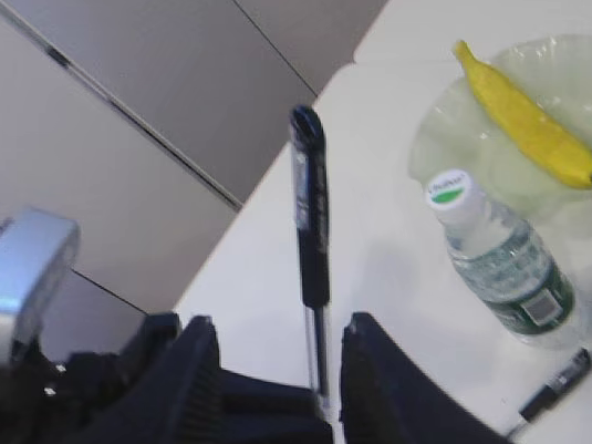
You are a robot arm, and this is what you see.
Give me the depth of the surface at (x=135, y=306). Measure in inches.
around 57.4 inches
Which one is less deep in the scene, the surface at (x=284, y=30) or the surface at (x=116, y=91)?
the surface at (x=116, y=91)
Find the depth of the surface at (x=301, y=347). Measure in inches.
around 24.2 inches
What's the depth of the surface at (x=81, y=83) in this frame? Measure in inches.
around 45.6 inches
